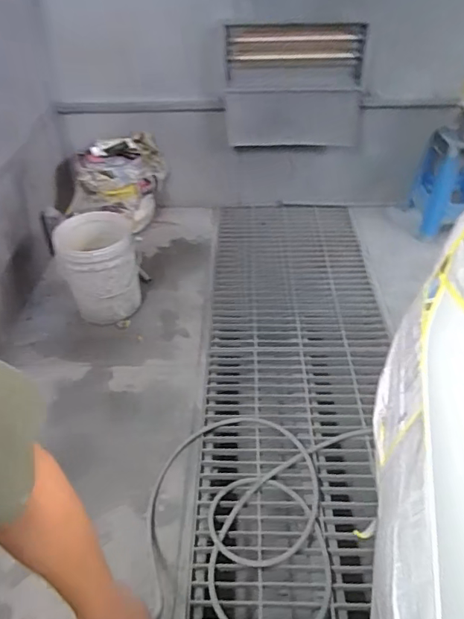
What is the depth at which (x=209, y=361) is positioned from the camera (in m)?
1.768

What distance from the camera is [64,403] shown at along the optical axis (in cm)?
157.8

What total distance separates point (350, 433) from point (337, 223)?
4.045 feet

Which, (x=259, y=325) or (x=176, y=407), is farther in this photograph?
(x=259, y=325)

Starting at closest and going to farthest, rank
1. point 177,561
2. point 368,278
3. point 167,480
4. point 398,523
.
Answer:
1. point 398,523
2. point 177,561
3. point 167,480
4. point 368,278

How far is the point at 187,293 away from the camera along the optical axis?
199.0 cm

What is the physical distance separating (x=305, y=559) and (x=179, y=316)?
970mm

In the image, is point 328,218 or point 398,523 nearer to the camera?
point 398,523

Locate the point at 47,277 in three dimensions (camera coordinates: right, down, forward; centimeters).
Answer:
(-76.1, -13.2, 199.5)

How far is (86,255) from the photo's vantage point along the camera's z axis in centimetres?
162.6

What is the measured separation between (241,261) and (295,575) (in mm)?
1396

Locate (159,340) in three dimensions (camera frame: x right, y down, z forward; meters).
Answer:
(-0.274, 0.118, 1.818)

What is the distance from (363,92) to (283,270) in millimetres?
872

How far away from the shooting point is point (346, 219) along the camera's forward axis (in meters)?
2.417

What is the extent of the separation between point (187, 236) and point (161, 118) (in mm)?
531

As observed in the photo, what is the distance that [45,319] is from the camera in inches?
73.34

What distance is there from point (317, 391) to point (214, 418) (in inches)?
14.72

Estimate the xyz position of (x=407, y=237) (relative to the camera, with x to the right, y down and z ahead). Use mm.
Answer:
(829, -342, 2292)

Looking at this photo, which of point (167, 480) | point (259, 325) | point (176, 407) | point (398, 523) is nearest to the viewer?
point (398, 523)

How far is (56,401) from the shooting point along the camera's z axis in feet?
5.175

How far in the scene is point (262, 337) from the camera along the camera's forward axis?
185.4 centimetres

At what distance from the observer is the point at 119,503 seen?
4.443ft
